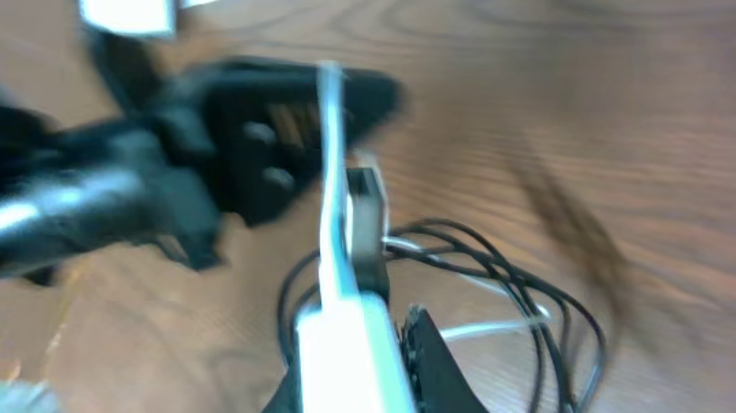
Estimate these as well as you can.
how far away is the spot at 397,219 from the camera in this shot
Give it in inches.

17.4 in.

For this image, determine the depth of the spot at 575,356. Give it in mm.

316 mm.

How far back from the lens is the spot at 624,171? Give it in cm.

32.8 cm.

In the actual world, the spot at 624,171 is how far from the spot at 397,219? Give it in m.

0.200 m.

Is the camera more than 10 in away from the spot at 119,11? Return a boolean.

False

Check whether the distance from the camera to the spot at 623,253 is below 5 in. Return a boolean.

False

